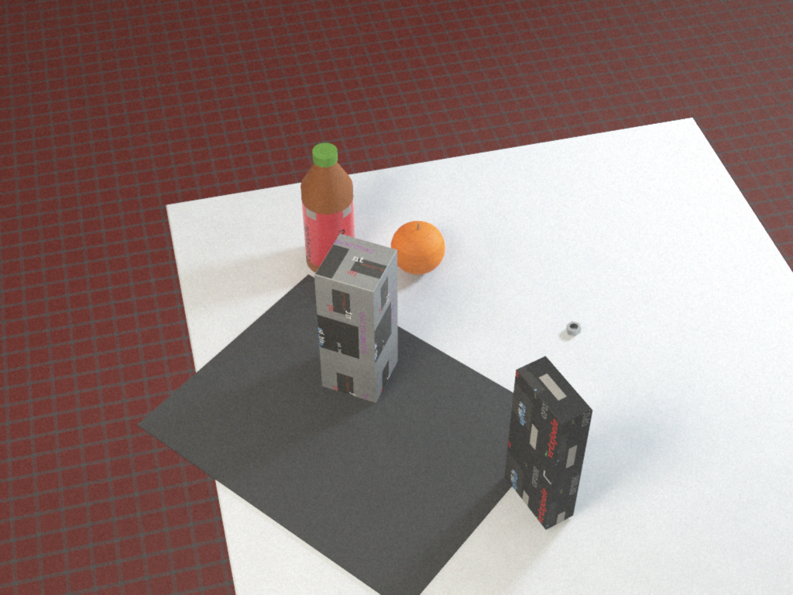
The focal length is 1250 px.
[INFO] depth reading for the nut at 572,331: 1.53 meters
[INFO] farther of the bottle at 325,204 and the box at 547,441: the bottle
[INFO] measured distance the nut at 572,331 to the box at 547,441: 0.30 meters
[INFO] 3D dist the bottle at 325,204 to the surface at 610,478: 0.47 meters
